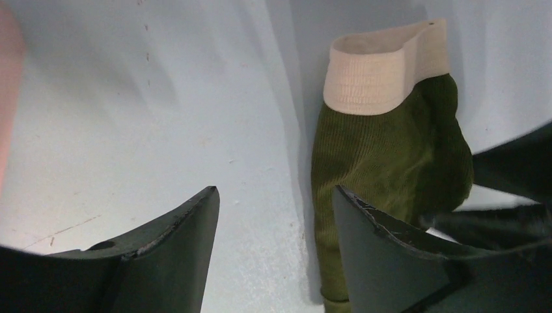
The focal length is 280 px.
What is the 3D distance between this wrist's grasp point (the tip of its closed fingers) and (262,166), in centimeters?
6.0

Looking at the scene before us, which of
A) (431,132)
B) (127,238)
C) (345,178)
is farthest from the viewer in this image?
(431,132)

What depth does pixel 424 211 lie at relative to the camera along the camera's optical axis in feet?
0.84

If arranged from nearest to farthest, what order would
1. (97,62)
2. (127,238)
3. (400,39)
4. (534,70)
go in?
(127,238) → (97,62) → (400,39) → (534,70)

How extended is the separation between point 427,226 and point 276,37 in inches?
7.68

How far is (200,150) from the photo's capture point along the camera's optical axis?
7.39 inches

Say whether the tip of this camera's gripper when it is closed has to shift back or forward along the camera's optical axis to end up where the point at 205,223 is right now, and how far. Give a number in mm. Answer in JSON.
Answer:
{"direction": "back", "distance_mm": 29}

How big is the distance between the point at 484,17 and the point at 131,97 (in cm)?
28.7

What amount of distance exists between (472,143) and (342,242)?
0.770 ft

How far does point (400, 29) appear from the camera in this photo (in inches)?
7.64

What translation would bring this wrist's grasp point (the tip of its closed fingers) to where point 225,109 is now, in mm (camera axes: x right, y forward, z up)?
(-33, 36, 50)

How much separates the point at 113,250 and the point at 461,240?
0.23 metres

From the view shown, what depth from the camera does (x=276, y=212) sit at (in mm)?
224

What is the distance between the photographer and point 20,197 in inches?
6.29

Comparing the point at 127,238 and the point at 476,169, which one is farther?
the point at 476,169

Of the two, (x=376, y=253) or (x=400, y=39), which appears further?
(x=400, y=39)

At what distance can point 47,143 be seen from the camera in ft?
0.51

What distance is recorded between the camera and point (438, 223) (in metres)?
0.22

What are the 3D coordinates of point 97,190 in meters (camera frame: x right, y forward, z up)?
(-0.112, 0.173, -0.021)

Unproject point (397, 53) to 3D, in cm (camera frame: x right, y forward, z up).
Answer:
(7.1, 16.7, 6.2)

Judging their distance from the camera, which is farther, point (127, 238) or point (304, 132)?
point (304, 132)

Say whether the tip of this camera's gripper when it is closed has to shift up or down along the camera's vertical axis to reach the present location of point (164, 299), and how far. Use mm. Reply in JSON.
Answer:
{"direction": "down", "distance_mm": 21}

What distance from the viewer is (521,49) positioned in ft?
0.87

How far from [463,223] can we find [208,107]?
19.8 centimetres

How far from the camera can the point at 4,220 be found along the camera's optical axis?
160 mm

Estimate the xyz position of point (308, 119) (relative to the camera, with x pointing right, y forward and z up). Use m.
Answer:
(0.023, 0.209, 0.028)

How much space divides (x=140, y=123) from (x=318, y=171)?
0.415 ft
